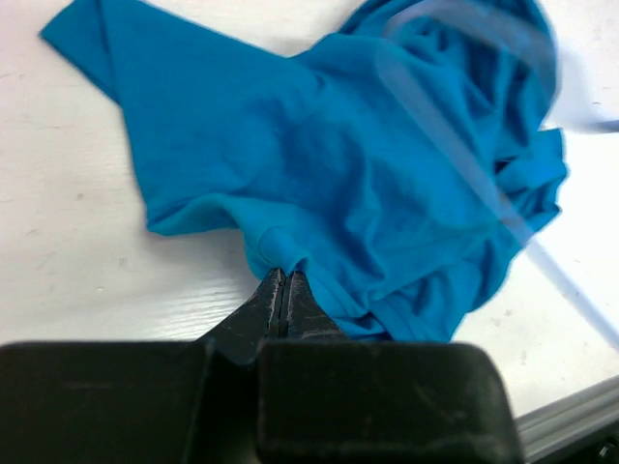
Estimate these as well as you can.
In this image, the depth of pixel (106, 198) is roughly 8.8 inches.
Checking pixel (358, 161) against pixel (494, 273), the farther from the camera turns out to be pixel (494, 273).
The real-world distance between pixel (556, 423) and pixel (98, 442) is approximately 19.2 inches.
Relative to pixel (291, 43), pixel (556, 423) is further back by 5.1 inches.
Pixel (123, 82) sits 8.5 inches from the camera.
